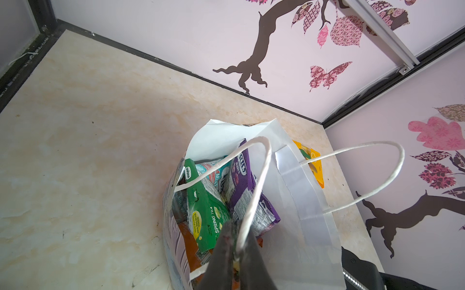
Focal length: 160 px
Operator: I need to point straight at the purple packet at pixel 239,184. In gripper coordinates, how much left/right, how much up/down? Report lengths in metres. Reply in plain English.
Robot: It's 0.011 m right and 0.111 m down.
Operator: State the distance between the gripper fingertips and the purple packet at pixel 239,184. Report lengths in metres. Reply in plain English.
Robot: It's 0.197 m.
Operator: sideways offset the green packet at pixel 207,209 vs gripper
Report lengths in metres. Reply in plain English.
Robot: Should be 0.034 m left.
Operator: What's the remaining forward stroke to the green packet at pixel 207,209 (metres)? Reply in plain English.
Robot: 0.087 m more.
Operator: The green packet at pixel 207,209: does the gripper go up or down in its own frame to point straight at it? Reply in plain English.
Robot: Go down.
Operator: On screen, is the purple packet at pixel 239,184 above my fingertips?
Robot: Yes.
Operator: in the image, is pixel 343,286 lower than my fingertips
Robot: Yes.
